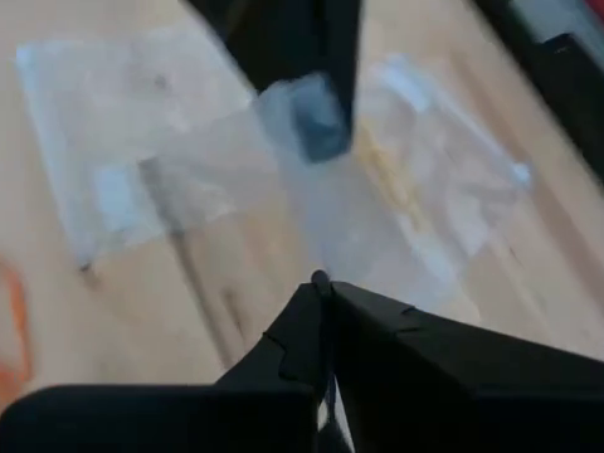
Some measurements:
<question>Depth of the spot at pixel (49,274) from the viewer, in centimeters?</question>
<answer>Approx. 22.5 centimeters.</answer>
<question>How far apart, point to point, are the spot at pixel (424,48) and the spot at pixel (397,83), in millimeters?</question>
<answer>Approx. 55 millimeters.</answer>
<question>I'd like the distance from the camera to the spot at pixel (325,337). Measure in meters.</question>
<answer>Approx. 0.081 meters.</answer>
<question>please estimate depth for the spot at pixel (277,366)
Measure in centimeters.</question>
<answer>Approx. 6.3 centimeters.</answer>
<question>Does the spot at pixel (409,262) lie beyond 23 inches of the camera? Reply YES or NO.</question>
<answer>NO.</answer>
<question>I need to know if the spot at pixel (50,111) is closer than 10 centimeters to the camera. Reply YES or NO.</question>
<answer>NO.</answer>
